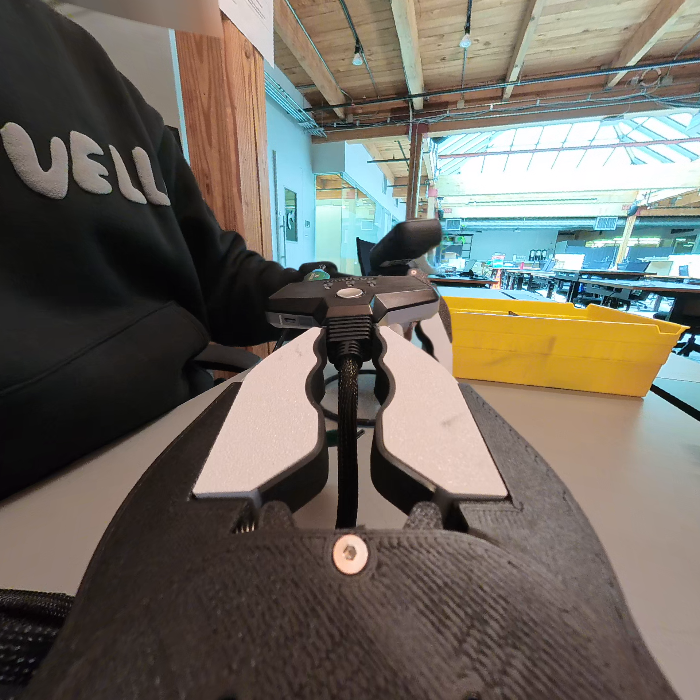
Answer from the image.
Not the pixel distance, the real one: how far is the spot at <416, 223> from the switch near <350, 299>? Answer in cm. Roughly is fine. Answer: Approx. 14 centimeters.
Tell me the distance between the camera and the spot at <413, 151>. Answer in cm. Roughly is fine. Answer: Approx. 470 centimeters.
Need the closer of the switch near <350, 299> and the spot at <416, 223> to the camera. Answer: The switch near <350, 299>.
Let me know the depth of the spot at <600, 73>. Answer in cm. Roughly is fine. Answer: Approx. 333 centimeters.
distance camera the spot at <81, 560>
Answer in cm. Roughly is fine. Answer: Approx. 17 centimeters.
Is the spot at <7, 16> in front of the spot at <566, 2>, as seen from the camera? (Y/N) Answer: Y.
